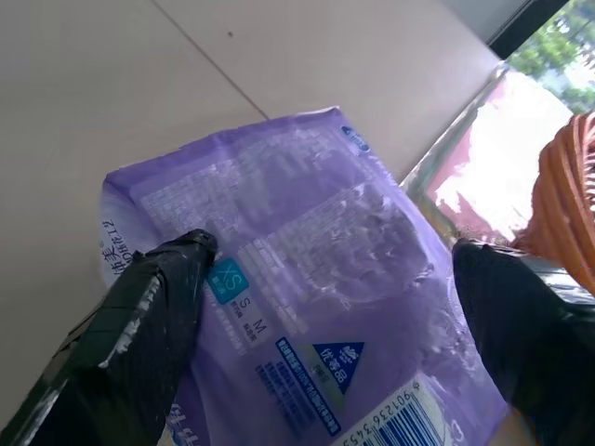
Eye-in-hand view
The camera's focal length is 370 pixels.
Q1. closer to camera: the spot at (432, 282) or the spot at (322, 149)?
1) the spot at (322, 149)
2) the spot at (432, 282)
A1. 2

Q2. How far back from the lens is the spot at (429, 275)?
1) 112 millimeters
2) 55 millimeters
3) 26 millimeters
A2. 1

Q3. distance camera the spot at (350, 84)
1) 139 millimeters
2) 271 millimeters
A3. 2

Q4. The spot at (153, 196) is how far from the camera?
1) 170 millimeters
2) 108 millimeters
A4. 2

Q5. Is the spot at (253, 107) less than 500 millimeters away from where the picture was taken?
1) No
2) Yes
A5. 2

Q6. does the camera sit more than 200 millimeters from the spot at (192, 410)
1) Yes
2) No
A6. 2

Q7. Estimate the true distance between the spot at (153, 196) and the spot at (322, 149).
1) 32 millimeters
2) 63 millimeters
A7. 2

